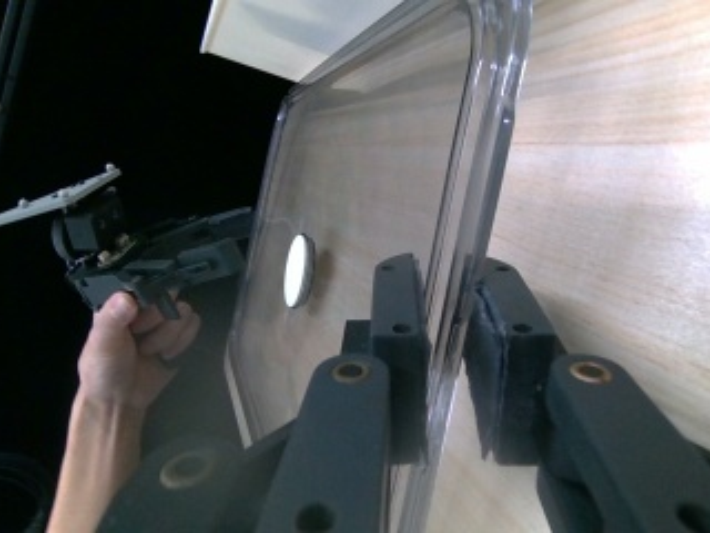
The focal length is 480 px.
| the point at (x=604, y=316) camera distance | 0.090 meters |
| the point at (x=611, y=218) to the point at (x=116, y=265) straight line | 0.356 meters |
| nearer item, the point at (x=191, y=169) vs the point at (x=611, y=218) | The point at (x=611, y=218) |
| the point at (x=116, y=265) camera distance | 0.368 meters |
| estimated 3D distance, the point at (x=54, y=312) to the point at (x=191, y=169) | 0.396 meters |
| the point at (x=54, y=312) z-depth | 1.016 meters |
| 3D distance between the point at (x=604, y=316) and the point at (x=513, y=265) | 0.020 meters |
